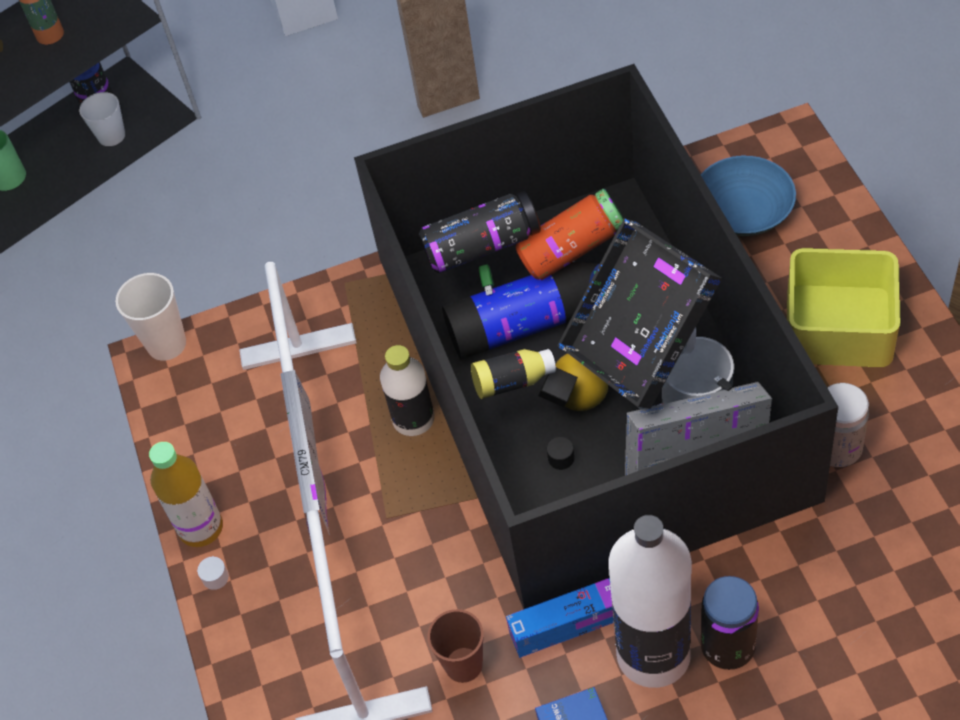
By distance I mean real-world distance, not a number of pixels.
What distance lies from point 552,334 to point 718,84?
152.6 cm

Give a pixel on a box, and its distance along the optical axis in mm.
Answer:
[692, 424], 1910 mm

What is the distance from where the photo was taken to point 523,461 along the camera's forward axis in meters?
2.051

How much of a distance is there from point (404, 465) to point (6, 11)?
6.157 feet

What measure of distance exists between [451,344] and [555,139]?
31.7 cm

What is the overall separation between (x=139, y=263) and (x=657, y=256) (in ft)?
5.817

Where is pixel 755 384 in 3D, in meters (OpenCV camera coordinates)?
(0.340, 0.030, 1.954)

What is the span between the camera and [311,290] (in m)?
2.253

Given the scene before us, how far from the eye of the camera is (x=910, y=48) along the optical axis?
138.10 inches

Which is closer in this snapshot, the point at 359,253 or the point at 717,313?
the point at 717,313

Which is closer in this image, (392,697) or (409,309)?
(392,697)

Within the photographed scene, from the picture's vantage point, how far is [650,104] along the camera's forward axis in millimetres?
2088

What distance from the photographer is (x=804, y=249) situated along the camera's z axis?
2.105m

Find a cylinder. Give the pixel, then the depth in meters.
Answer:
(560, 453), 2.021 meters

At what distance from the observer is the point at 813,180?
226.9 centimetres

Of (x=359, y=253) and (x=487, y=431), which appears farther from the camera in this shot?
(x=359, y=253)

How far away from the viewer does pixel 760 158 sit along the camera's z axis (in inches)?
88.78

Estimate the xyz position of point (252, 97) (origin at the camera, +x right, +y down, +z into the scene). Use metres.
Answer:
(-0.523, -0.604, 3.639)

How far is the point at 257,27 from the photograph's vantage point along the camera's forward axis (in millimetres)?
3771
